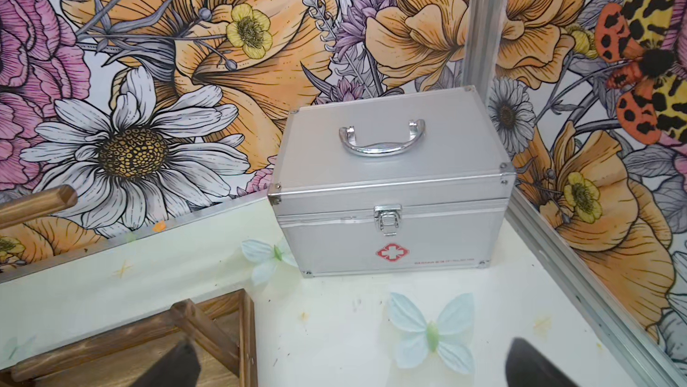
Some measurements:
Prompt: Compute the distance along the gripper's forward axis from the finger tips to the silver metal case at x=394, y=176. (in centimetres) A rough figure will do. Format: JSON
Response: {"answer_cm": 22}

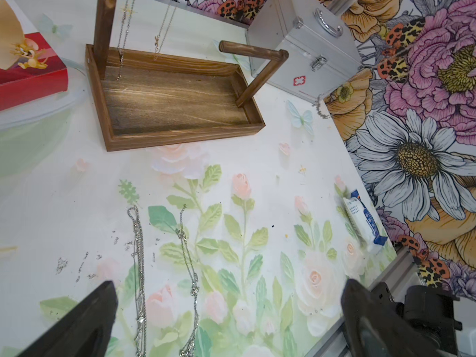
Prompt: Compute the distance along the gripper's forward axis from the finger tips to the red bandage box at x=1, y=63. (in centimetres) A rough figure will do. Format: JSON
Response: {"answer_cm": 22}

